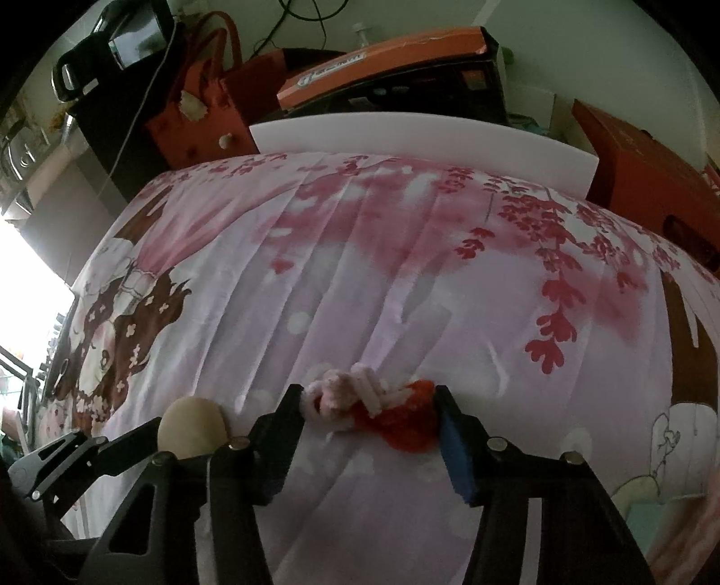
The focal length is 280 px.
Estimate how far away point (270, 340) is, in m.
0.147
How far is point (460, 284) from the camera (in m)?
0.147
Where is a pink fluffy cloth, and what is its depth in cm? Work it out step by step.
Pixel: (343, 401)
Edge pixels: (305, 388), (437, 421)
Size in pixels = √((437 - 305)² + (421 - 388)²) = 136 px
Actual size ≈ 5.4 cm
Depth = focal length × actual size / size in pixels = 280 × 5.4 / 136 = 11.1 cm
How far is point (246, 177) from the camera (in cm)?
25.6
